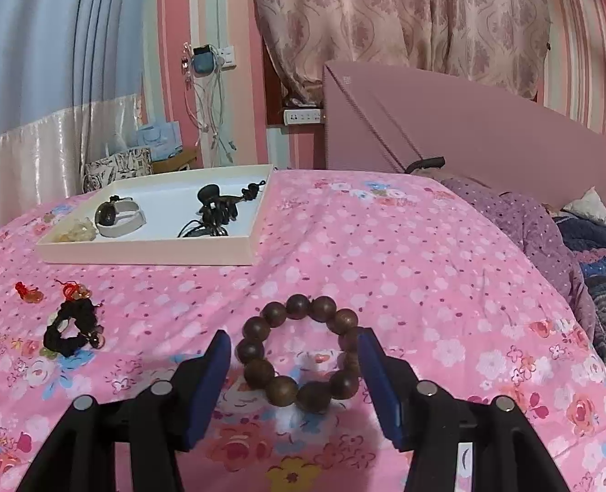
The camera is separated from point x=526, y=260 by 272 mm.
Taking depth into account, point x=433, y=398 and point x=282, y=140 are 1141 mm apart.
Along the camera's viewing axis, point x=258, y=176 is 463 mm out.
